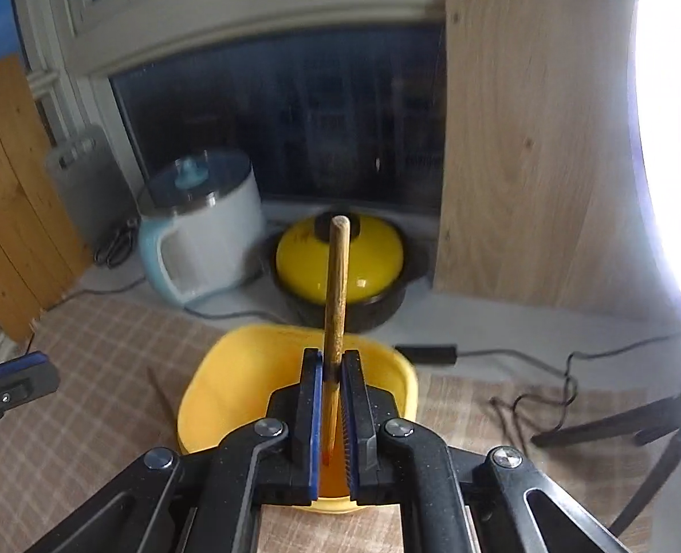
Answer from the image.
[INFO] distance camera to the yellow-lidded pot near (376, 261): 371 millimeters.
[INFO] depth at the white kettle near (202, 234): 403 millimeters.
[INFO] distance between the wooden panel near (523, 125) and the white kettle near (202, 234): 381 millimeters.
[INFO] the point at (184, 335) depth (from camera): 428 millimeters.
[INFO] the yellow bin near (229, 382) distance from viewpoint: 243 millimeters.
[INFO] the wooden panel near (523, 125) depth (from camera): 296 millimeters.
